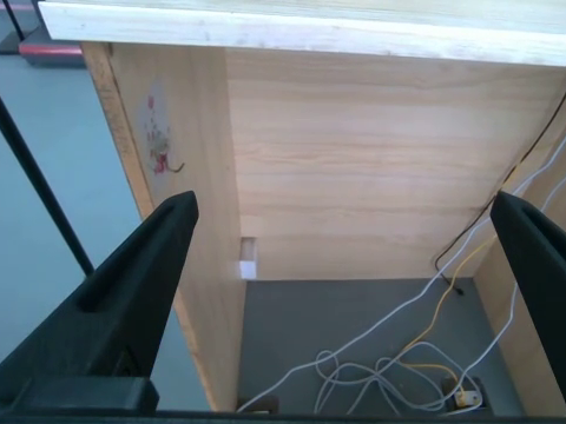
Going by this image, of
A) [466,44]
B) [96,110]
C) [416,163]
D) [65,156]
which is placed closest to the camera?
[466,44]

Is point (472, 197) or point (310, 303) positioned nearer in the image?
point (472, 197)

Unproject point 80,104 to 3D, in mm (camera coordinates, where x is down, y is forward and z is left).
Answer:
(-481, 1905, 898)

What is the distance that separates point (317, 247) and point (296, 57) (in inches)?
21.69

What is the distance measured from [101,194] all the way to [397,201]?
1.129m

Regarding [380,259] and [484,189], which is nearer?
[484,189]

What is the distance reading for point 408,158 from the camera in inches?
35.84

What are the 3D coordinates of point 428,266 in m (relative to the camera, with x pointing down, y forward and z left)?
(0.174, 1.207, -0.456)

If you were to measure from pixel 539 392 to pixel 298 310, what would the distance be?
65.9cm

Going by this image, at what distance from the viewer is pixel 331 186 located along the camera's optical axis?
3.168 ft

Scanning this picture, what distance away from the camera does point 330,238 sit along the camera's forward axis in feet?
3.610

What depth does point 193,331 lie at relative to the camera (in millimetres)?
505

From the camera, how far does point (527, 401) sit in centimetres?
99.4

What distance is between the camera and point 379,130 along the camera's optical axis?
85.6cm

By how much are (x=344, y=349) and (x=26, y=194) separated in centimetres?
123.0

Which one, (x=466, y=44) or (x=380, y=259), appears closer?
(x=466, y=44)

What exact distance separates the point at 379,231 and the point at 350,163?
0.261 meters

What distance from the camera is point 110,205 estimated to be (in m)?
1.552

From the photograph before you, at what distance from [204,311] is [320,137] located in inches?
18.39

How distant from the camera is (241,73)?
765mm

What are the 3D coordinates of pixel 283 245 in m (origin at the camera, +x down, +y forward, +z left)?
(0.097, 1.116, -0.006)

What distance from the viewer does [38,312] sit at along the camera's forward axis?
1225mm

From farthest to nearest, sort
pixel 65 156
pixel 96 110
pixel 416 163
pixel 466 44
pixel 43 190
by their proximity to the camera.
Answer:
pixel 96 110 > pixel 65 156 > pixel 416 163 > pixel 43 190 > pixel 466 44
